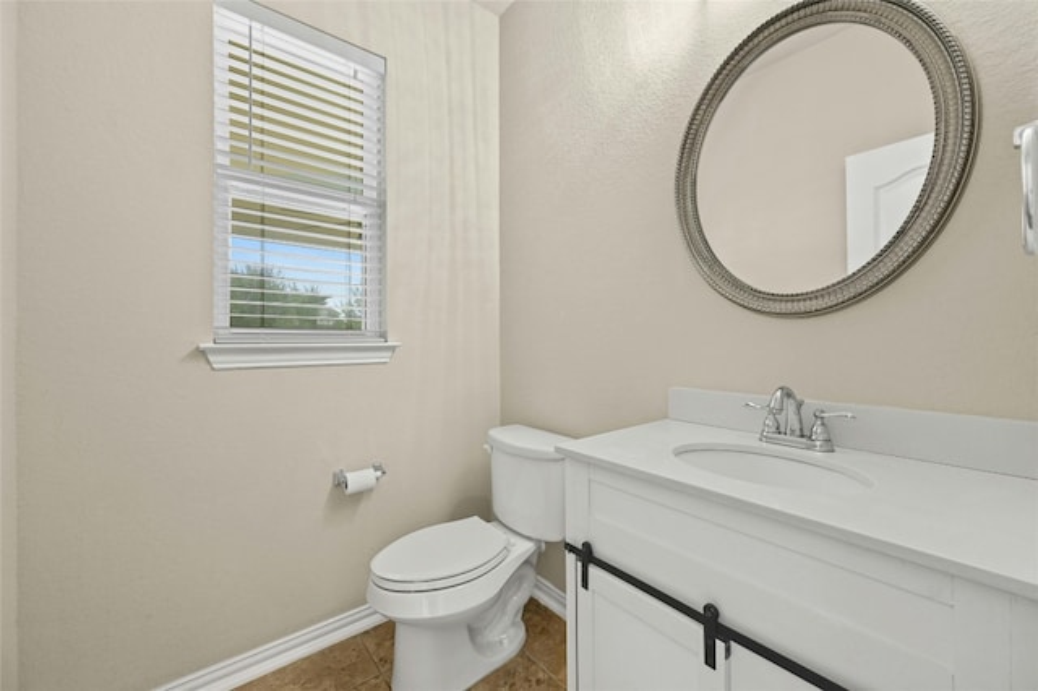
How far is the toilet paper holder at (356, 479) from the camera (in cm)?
161.5
